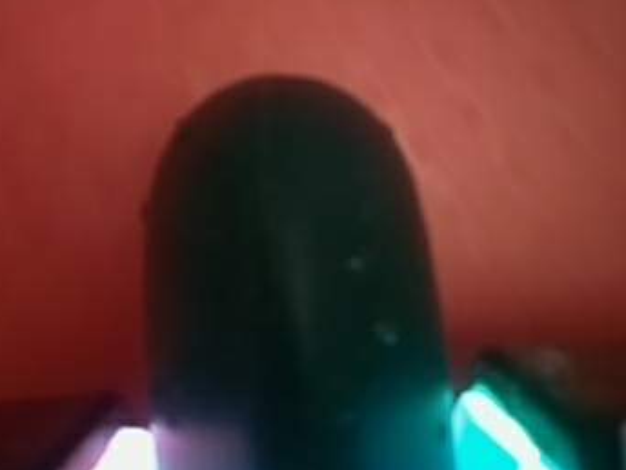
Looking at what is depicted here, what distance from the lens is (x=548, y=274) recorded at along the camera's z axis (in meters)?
0.079

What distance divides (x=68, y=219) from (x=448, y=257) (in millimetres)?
49

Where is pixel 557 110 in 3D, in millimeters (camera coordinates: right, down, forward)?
(32, -16, 78)

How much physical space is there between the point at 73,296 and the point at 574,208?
0.216 feet

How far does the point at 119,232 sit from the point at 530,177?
54 millimetres

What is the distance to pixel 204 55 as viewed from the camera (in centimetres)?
7.5

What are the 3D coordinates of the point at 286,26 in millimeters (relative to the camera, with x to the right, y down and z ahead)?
(-3, -26, 75)

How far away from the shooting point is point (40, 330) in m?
0.076

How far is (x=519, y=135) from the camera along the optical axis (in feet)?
0.255

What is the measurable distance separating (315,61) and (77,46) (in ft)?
0.099

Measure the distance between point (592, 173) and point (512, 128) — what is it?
0.012m

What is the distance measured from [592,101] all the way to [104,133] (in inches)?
2.50

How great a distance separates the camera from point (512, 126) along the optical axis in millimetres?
78

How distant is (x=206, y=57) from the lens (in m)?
0.075

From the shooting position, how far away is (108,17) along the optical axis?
0.074m

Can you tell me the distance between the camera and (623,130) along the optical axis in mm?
78

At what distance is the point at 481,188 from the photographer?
0.078 metres

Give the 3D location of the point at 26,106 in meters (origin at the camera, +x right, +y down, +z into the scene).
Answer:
(-0.036, -0.016, 0.075)
